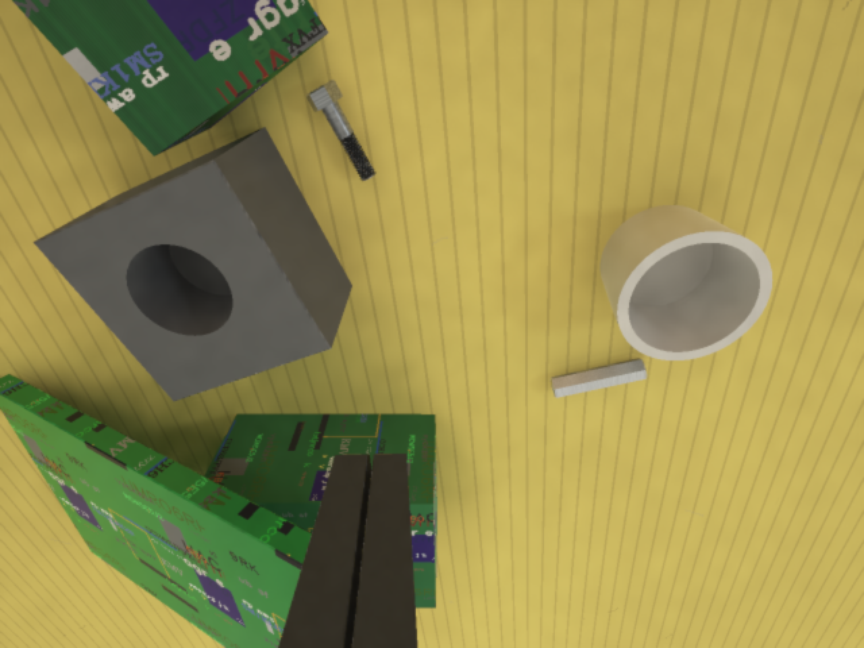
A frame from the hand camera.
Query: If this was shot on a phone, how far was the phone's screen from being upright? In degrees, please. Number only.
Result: 58
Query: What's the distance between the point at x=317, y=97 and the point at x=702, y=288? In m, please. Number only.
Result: 0.152
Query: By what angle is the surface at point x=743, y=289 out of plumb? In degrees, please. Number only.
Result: 4
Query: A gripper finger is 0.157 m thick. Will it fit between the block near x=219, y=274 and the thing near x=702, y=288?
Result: no
